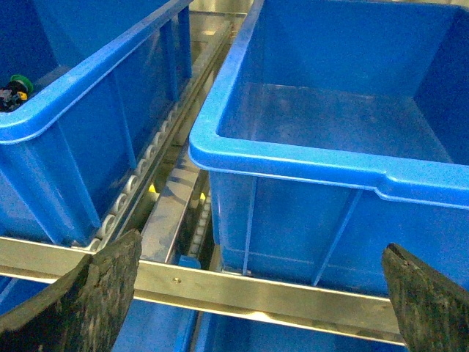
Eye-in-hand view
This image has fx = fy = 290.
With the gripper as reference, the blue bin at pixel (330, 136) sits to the right.
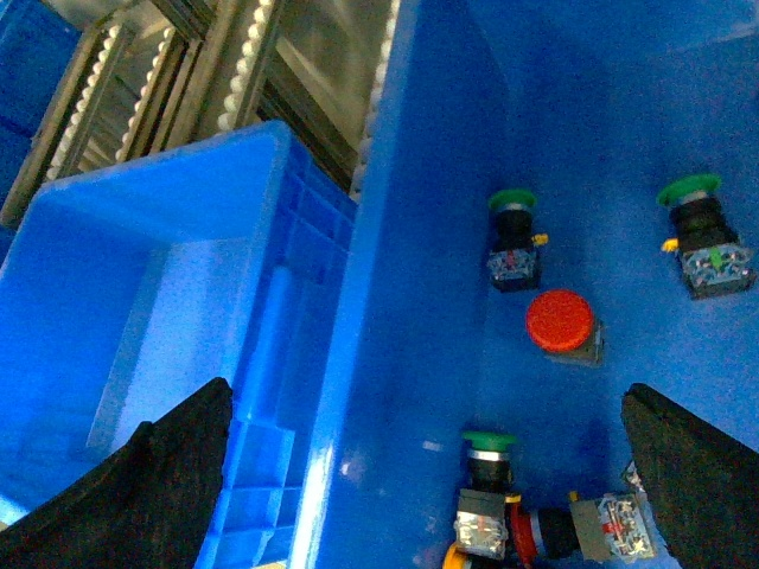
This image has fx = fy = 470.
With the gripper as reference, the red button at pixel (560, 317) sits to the right.
